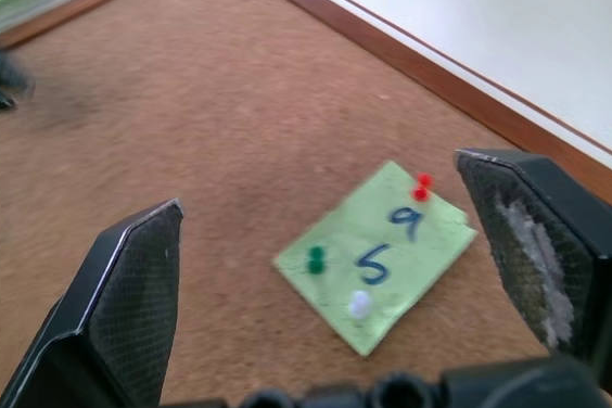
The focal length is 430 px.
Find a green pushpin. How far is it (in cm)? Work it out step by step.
Location: (316, 264)
Edges: (316, 246), (316, 273)
Span in the image = 273 − 246 = 27 px
True span ≈ 1.2 cm
Distance from the camera = focal length × true span ÷ span in the image = 430 × 1.2 ÷ 27 = 19.1 cm
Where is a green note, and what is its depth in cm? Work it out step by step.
Location: (389, 244)
Edges: (336, 208), (422, 294)
Span in the image = √((422 − 336)² + (294 − 208)²) = 122 px
True span ≈ 5.1 cm
Distance from the camera = focal length × true span ÷ span in the image = 430 × 5.1 ÷ 122 = 18.0 cm
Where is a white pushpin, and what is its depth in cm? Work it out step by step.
Location: (361, 302)
Edges: (360, 291), (360, 318)
Span in the image = 318 − 291 = 27 px
True span ≈ 1.1 cm
Distance from the camera = focal length × true span ÷ span in the image = 430 × 1.1 ÷ 27 = 17.5 cm
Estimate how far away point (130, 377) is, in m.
0.07
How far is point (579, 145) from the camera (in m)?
0.23
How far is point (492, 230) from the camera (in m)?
0.09
